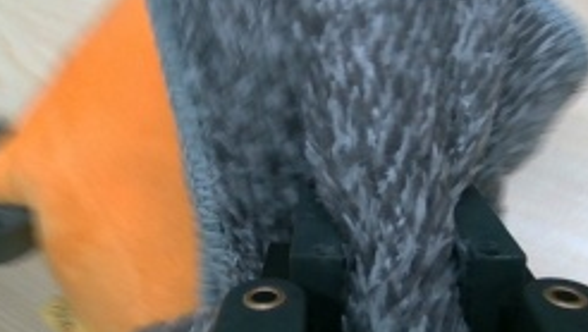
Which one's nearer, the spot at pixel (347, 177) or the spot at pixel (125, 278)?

the spot at pixel (347, 177)

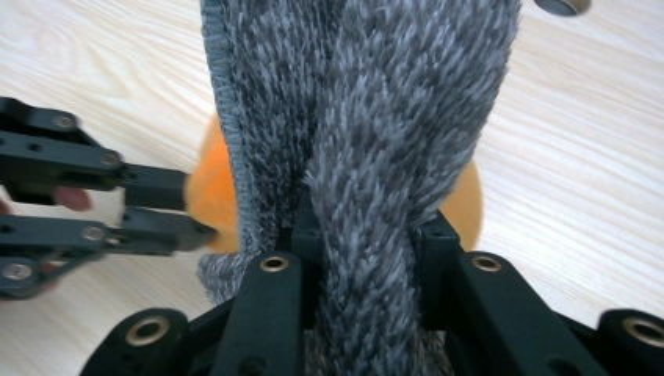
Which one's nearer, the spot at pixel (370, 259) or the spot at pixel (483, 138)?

the spot at pixel (370, 259)

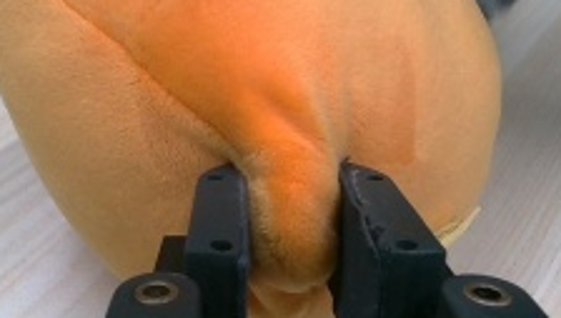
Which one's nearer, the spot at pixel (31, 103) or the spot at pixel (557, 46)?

the spot at pixel (31, 103)

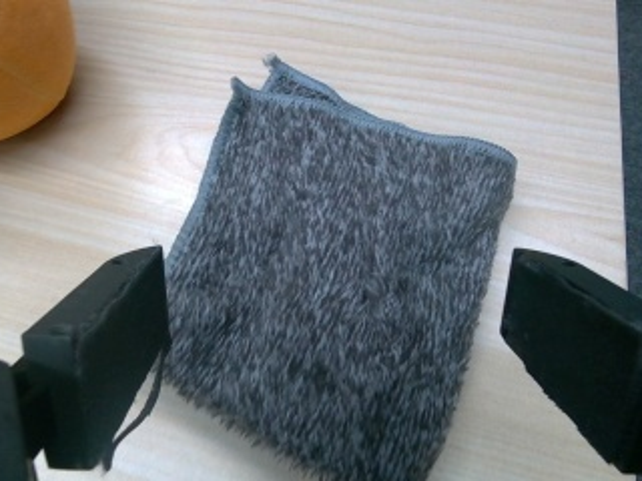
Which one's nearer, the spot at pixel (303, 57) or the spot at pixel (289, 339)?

the spot at pixel (289, 339)

